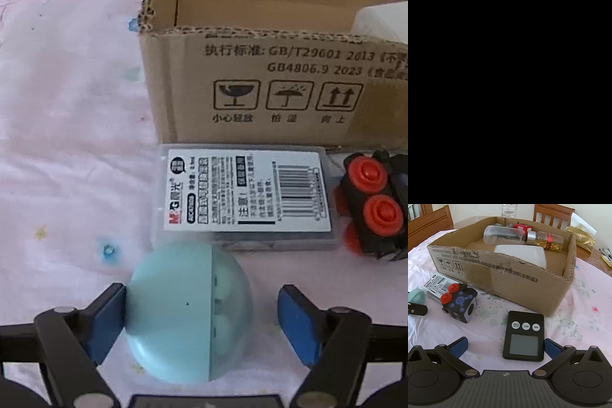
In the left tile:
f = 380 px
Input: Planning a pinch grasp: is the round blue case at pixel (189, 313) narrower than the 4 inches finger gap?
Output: yes
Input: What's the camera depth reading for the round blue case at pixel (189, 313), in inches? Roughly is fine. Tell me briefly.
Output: Approximately 5 inches.
